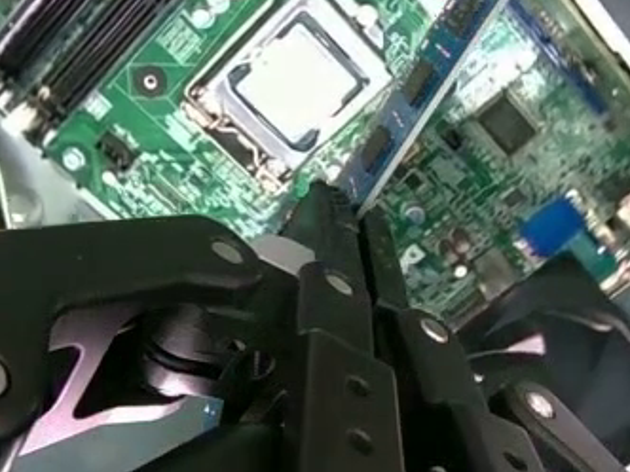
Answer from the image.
> Which has the lower depth value, point x=433, y=18 or point x=154, y=402?
Point x=154, y=402
> What's the distance from my viewpoint to point x=433, y=281 in centimetres? Round it. Write numbers in words.
Thirty-two centimetres
> Please determine whether point x=95, y=181 is closer to the camera than point x=562, y=410.
No
> For this image, determine the depth of point x=177, y=349. Measure in centimetres. Round it. Write numbers in words.
Eleven centimetres
